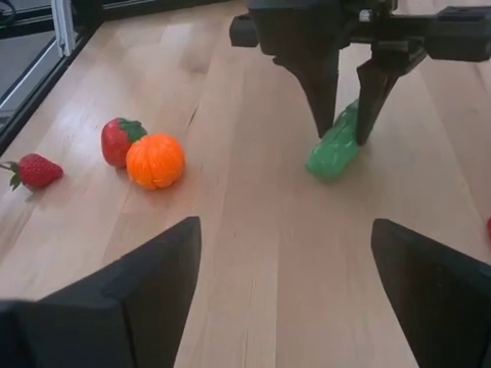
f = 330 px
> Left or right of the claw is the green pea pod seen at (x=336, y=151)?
right
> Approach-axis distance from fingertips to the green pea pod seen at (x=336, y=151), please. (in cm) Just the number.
16.8
